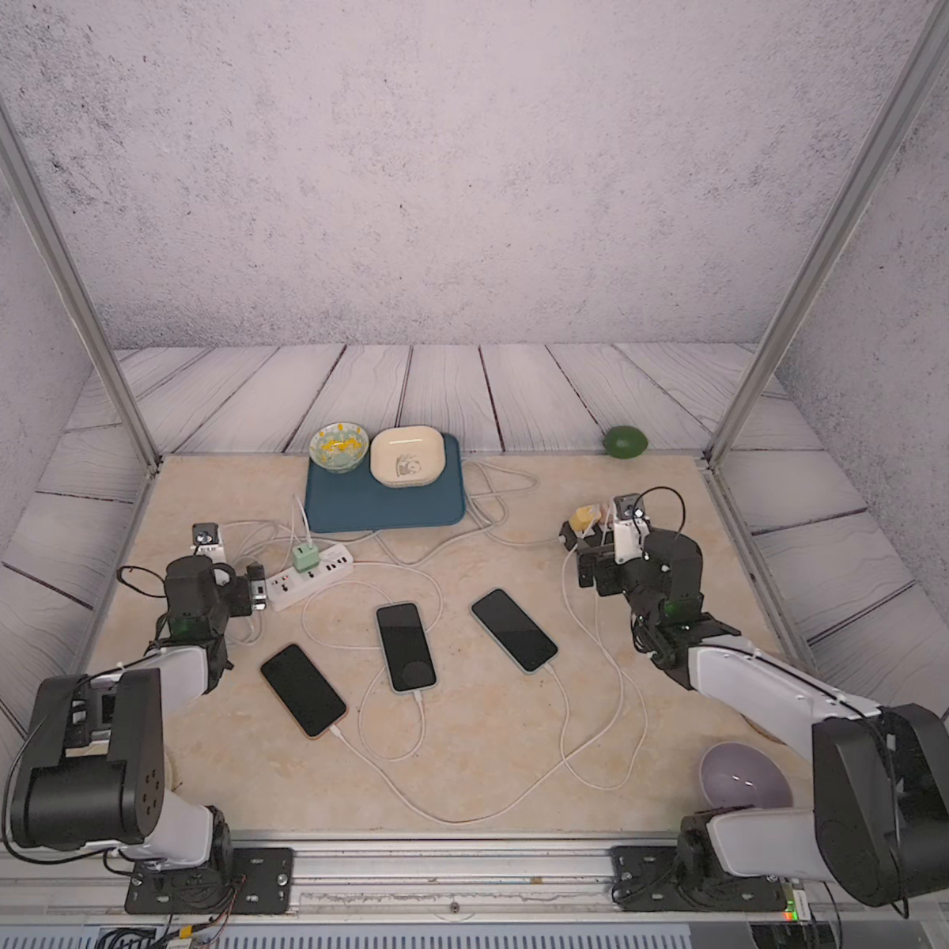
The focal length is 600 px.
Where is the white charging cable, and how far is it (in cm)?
(562, 735), 86.0 cm
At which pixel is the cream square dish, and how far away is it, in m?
(408, 455), 1.194 m
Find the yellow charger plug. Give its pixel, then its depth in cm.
(584, 518), 104.7 cm
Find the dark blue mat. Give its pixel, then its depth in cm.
(352, 500), 114.3 cm
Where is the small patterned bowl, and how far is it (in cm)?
(337, 447), 121.0 cm
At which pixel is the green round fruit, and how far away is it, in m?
(622, 441), 1.203 m
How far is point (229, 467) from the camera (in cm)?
123.7
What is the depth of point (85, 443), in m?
1.040
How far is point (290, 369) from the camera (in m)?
1.128
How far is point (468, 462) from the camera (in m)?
1.212
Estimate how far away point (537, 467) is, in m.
1.228
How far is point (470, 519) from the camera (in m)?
1.127
